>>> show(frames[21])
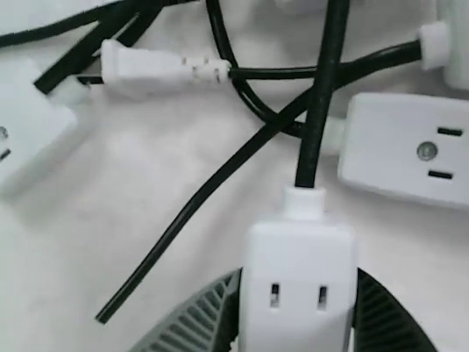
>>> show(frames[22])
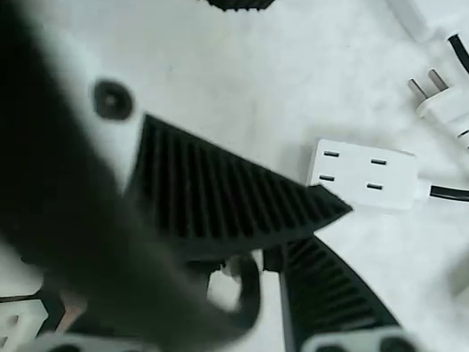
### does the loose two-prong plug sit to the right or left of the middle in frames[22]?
right

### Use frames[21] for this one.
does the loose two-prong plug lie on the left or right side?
left

